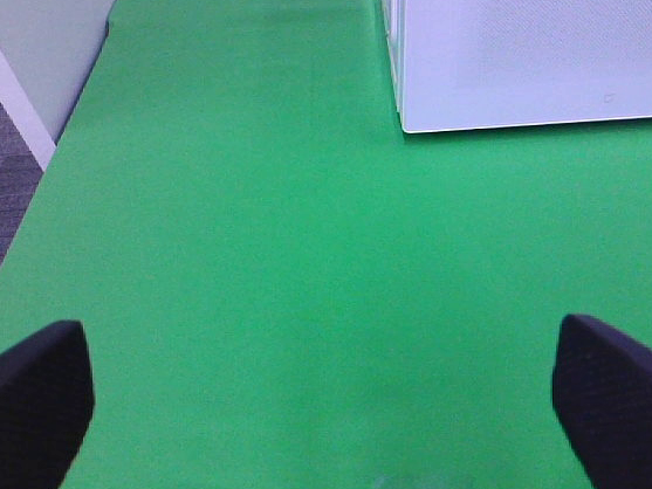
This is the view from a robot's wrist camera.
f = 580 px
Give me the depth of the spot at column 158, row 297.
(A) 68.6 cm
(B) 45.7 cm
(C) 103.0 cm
(B) 45.7 cm
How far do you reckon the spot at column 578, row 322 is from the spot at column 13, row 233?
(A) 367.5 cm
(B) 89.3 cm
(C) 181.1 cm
(C) 181.1 cm
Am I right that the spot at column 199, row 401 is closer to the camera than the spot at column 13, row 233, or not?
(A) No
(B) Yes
(B) Yes
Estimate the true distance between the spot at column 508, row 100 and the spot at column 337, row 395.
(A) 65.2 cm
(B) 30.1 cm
(B) 30.1 cm
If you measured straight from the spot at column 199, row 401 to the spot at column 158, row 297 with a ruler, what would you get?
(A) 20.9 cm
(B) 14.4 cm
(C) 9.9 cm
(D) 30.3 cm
(C) 9.9 cm
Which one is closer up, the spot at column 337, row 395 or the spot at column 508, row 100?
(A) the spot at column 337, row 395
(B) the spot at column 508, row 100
(A) the spot at column 337, row 395
